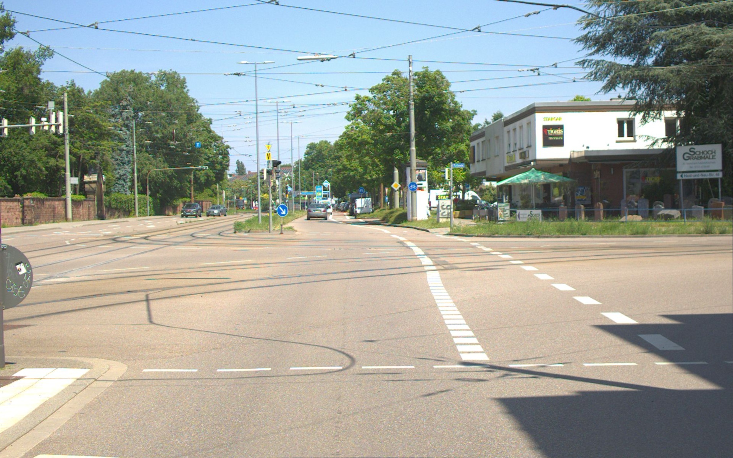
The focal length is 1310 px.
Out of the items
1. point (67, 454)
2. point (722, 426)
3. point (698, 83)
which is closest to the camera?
point (67, 454)

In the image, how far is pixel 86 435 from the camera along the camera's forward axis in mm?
8771

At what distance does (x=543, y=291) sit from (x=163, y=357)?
382 inches

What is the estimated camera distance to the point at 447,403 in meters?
9.91

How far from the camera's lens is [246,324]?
1630cm

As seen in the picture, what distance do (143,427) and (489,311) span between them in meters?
9.47

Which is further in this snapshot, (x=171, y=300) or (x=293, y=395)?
(x=171, y=300)

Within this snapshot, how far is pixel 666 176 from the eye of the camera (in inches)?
2885

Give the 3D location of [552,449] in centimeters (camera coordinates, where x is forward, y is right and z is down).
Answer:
(822, 118, 140)

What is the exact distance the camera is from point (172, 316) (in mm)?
17302

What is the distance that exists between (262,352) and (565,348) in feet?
10.1

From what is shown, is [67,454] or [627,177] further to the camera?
[627,177]

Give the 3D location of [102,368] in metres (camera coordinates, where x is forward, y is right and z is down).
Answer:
(12.01, -2.40, 1.31)

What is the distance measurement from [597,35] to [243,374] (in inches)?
2223

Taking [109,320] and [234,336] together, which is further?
[109,320]

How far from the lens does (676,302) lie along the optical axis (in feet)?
62.0

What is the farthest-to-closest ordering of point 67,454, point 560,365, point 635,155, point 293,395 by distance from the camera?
1. point 635,155
2. point 560,365
3. point 293,395
4. point 67,454

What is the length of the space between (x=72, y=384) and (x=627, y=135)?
6819cm

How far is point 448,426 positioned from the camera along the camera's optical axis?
357 inches

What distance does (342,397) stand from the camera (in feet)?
34.0

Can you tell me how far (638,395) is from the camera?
10228mm

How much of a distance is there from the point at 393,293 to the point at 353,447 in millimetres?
13217

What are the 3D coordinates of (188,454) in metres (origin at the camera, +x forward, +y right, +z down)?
(8.10, -1.09, 1.41)
